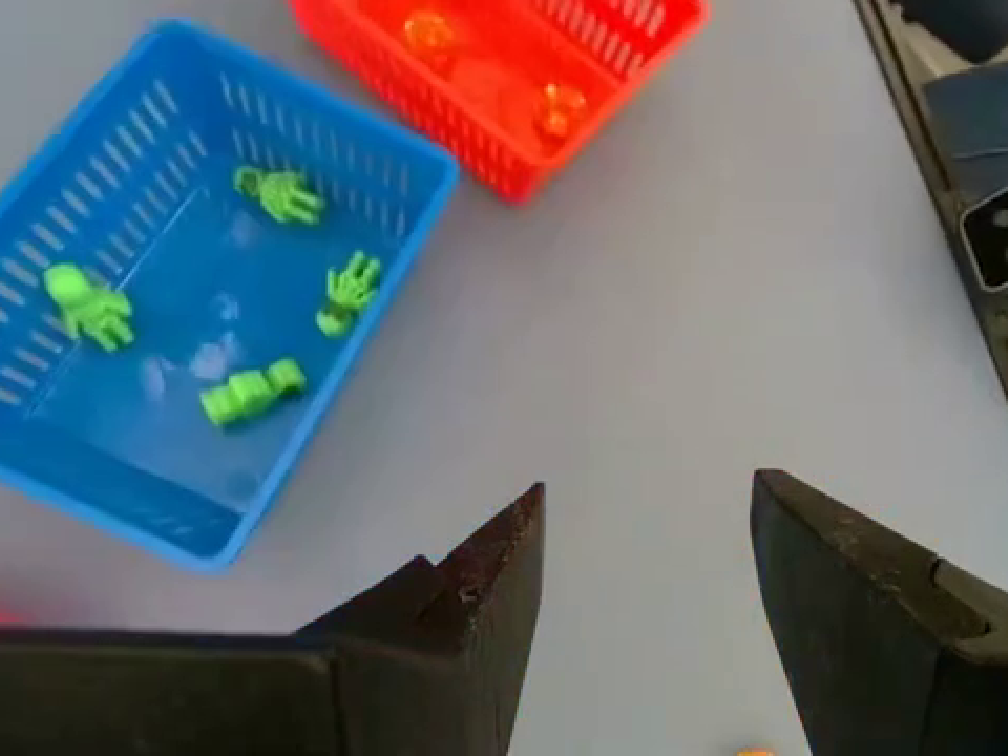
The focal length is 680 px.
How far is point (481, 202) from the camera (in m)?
0.29
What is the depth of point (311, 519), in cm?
24.6
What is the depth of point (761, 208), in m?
0.33
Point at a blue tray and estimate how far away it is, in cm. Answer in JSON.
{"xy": [72, 418], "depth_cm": 23.4}
